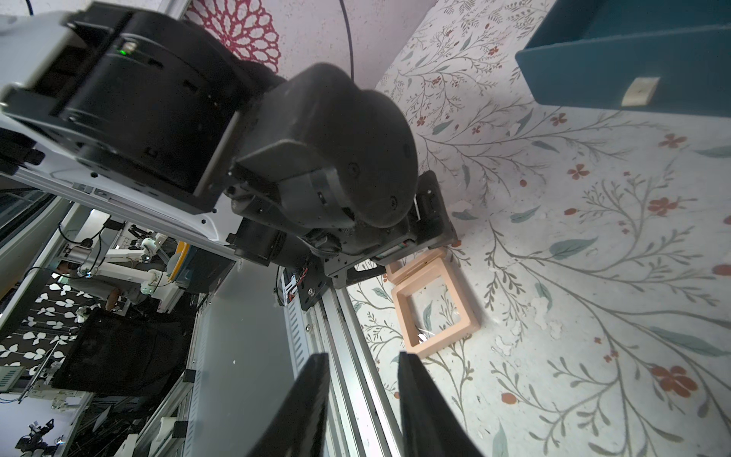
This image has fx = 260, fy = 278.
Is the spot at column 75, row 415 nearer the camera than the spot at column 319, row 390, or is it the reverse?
spot at column 319, row 390
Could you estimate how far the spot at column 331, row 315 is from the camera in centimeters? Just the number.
37.4
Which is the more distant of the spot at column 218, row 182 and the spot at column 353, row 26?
spot at column 353, row 26
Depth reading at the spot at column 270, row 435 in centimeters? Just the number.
6.0
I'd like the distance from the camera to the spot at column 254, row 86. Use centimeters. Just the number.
15.1
